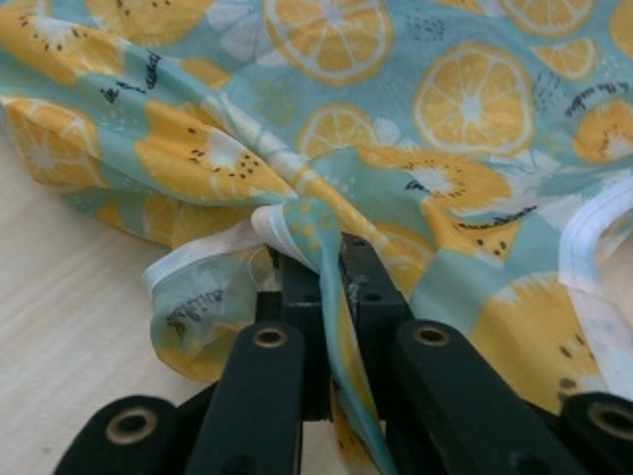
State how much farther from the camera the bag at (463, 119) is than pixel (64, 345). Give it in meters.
Compared with pixel (64, 345), the bag at (463, 119) is farther from the lens by 0.059 metres.
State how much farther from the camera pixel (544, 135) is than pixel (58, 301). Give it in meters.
Compared with pixel (58, 301), pixel (544, 135) is farther from the lens by 0.058 metres.
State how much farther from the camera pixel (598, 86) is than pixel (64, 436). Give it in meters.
Compared with pixel (64, 436), pixel (598, 86) is farther from the lens by 0.088 metres.
